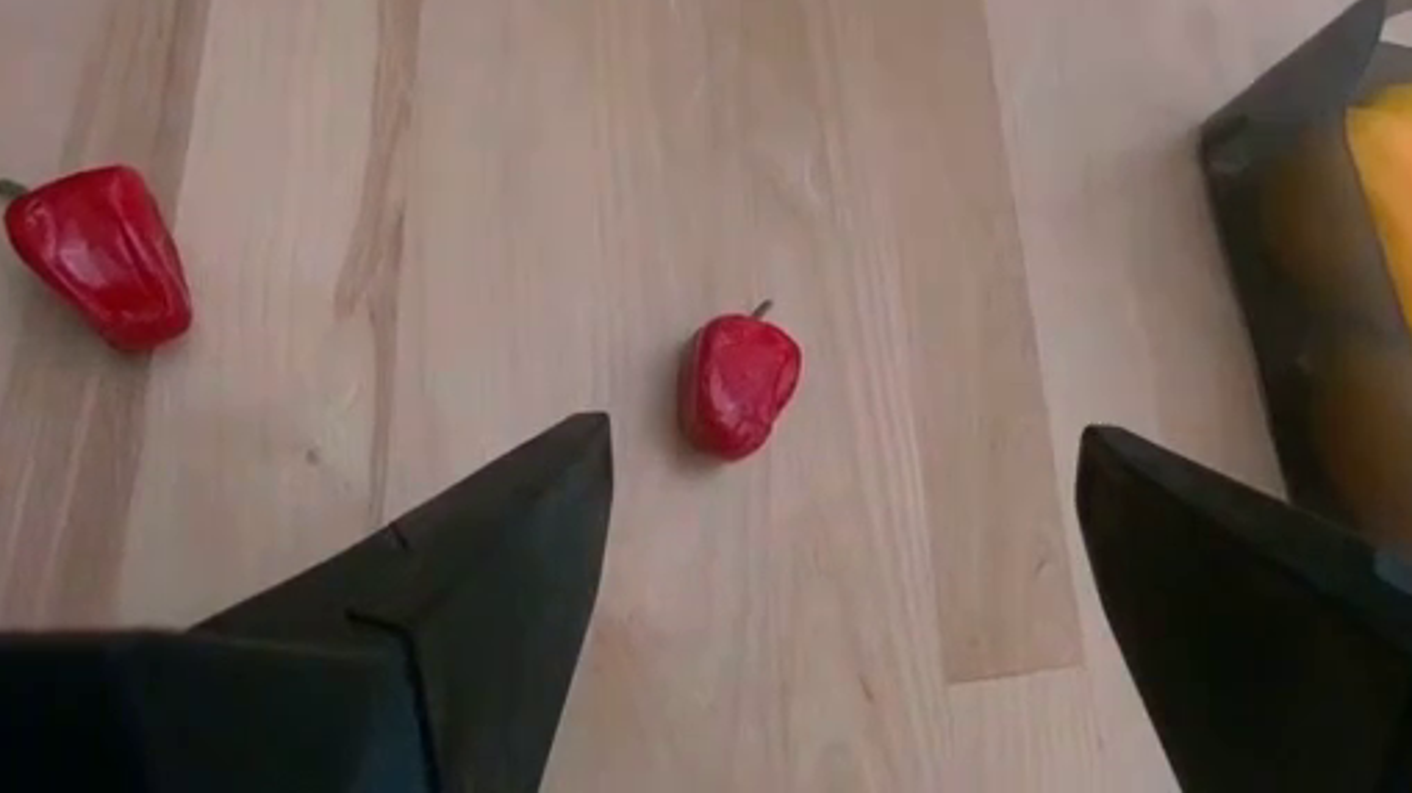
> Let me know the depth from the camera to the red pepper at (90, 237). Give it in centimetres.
Around 17.3 cm.
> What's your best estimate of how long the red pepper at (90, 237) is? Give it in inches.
Around 1.4 in.
